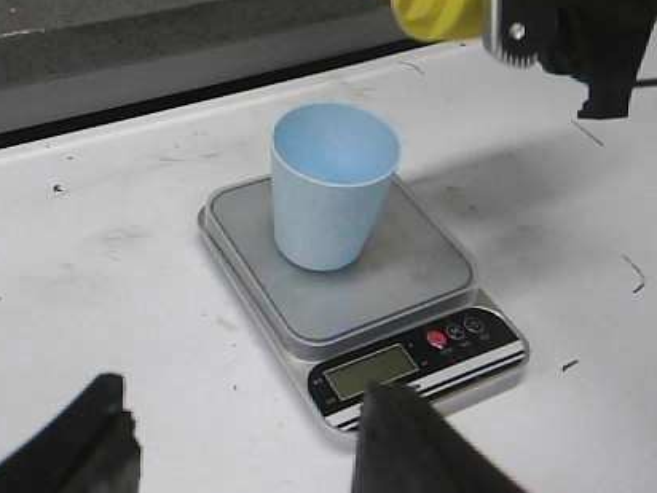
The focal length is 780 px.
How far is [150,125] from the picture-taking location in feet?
2.074

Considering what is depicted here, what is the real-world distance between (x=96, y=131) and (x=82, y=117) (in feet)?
0.055

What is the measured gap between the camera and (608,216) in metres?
0.626

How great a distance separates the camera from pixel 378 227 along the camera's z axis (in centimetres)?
52.7

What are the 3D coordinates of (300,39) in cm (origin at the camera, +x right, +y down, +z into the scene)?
(-2.5, -18.0, 68.2)

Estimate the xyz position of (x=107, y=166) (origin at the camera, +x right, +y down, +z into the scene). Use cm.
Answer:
(-16.9, -6.1, 58.9)

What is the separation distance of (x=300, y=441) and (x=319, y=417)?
2.3cm

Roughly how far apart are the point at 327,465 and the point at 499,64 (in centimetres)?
47.2

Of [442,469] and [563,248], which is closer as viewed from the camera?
[442,469]

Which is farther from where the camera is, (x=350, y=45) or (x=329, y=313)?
(x=350, y=45)

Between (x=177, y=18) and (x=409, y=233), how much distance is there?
0.243 metres

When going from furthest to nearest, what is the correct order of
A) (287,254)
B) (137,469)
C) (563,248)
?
(563,248), (287,254), (137,469)

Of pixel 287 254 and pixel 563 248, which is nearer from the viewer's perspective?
pixel 287 254

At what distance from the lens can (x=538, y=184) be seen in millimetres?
644

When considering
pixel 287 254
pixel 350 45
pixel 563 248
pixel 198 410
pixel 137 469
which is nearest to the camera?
pixel 137 469

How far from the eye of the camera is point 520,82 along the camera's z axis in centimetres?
75.0

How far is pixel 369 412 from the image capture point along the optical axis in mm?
124

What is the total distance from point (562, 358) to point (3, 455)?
343mm

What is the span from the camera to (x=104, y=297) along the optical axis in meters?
0.499

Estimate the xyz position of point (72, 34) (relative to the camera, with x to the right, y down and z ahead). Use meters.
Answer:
(-0.183, -0.152, 0.550)

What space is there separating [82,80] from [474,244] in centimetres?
32.1

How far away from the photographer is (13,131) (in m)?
0.594

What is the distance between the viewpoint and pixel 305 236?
1.517ft
